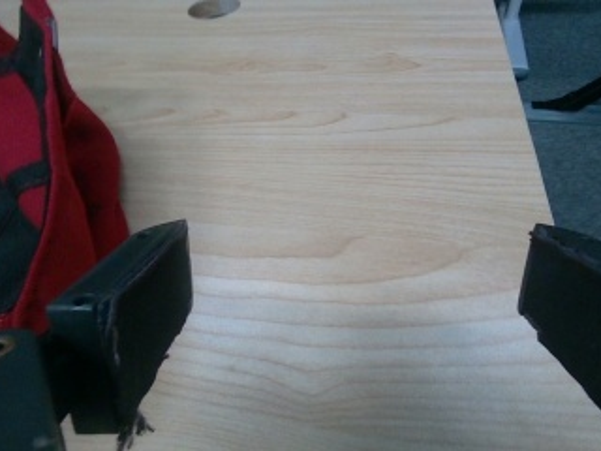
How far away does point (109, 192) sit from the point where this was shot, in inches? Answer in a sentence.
From where the picture was taken, point (109, 192) is about 8.5in away.

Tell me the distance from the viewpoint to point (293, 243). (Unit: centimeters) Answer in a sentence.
Looking through the camera, point (293, 243) is about 19.6cm away.

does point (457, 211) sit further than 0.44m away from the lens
No

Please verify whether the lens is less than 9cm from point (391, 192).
No

